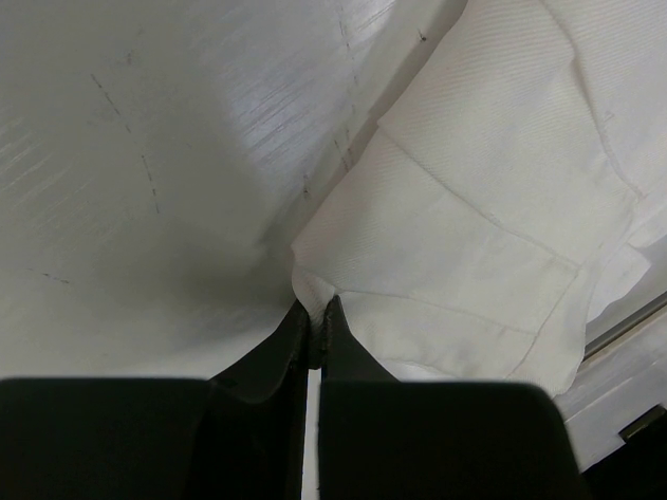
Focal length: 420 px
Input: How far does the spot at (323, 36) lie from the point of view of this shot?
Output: Around 9.5 cm.
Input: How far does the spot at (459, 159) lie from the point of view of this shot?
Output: Around 13.2 cm.
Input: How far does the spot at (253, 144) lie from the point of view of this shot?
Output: Around 10.5 cm.
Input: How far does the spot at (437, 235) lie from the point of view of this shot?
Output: Around 15.1 cm.
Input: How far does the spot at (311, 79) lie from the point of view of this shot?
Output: Around 10.1 cm.
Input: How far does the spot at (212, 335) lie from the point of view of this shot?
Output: Around 14.1 cm.
